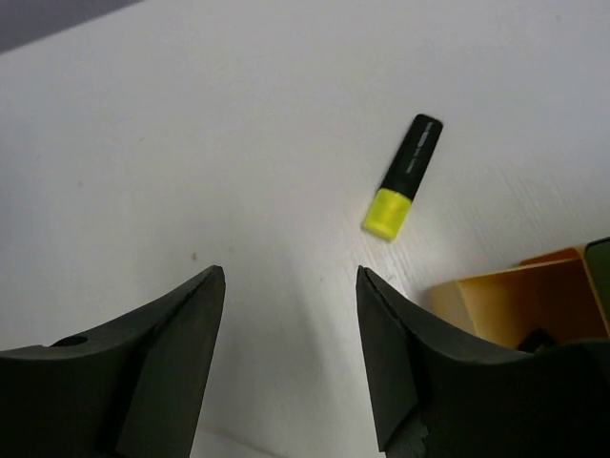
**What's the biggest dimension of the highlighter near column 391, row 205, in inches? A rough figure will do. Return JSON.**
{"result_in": 4}

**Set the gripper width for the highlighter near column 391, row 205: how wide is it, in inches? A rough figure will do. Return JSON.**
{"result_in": 1}

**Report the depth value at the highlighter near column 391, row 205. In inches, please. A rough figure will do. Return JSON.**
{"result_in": 11}

